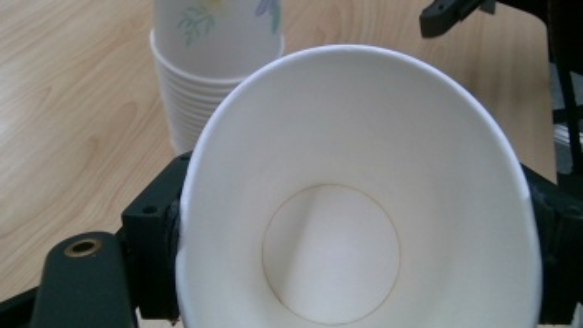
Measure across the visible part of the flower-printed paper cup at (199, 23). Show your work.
Actual size ≈ 6.0 cm
Edges: (154, 23), (280, 23)
Size in the image = 280 - 154 = 126 px
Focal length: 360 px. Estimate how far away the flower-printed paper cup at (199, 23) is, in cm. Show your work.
Depth = focal length · actual size / size in the image = 360 · 6.0 / 126 = 17.1 cm
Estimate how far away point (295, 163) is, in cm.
11.2
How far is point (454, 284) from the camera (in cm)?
8.8
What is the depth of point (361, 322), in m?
0.109
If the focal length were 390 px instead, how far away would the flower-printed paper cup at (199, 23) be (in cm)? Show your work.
Depth = focal length · actual size / size in the image = 390 · 6.0 / 126 = 18.6 cm
